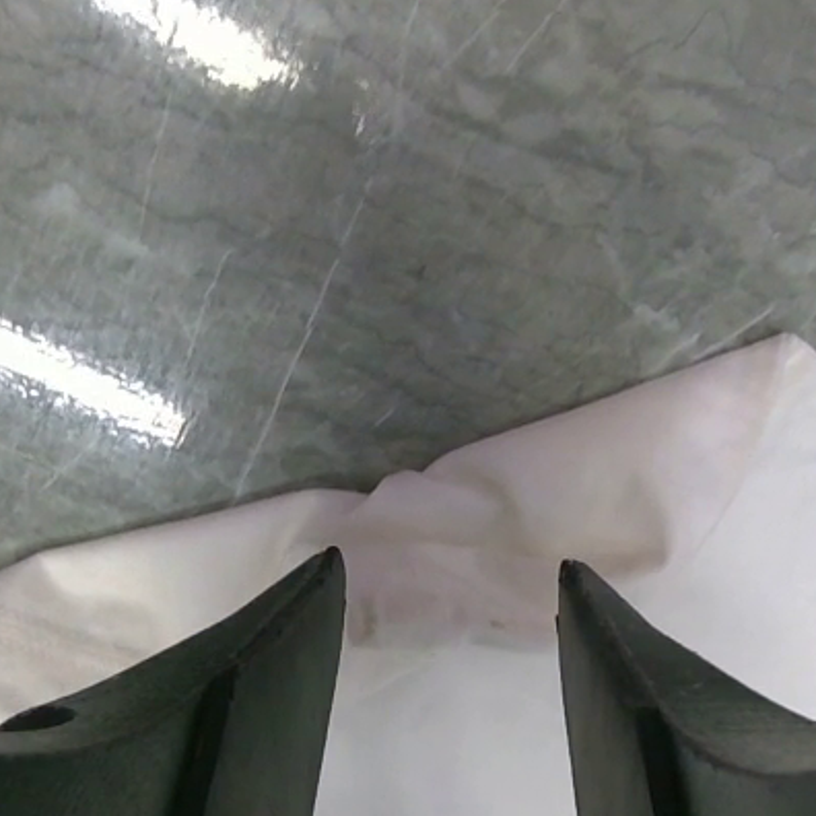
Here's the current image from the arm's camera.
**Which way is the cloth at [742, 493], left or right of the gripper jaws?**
Right

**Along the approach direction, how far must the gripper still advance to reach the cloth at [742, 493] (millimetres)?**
64 millimeters

